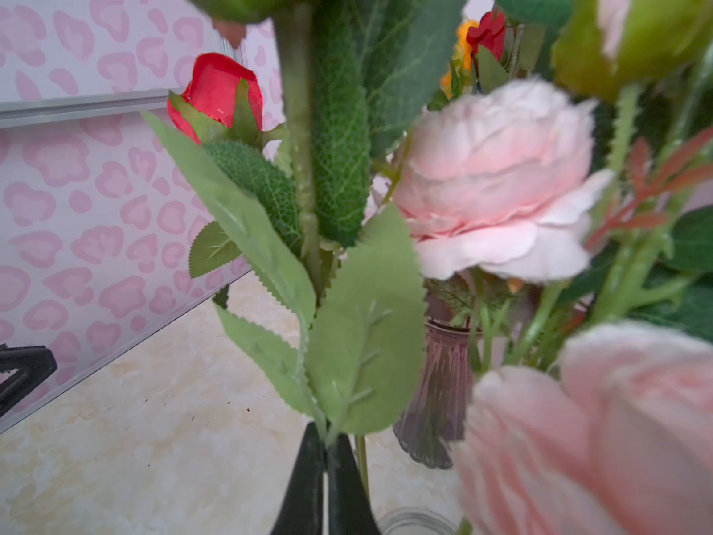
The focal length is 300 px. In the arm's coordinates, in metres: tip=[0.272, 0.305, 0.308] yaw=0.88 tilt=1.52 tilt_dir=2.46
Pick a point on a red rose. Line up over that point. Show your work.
Red rose: at (216, 73)
Going straight down, the gripper lands at: (319, 439)
Offset right in the image: about -0.047 m
Offset up in the image: about 0.136 m
Image right, in the arm's axes = (cos(yaw), sin(yaw)) = (cos(0.88), sin(0.88)) = (0.637, 0.771)
Image up, in the arm's axes = (-sin(yaw), cos(yaw)) = (-0.771, 0.637)
Move = offset right * image right + offset up * image up = -0.047 * (0.637, 0.771) + 0.136 * (-0.771, 0.637) = (-0.135, 0.050) m
New position = tip + move = (0.272, 0.305) + (-0.135, 0.050) = (0.137, 0.355) m
Length of the move = sqrt((-0.135)^2 + 0.050^2) = 0.144 m
Lined up before moving (within 0.02 m)? 0.144 >= 0.02, so no
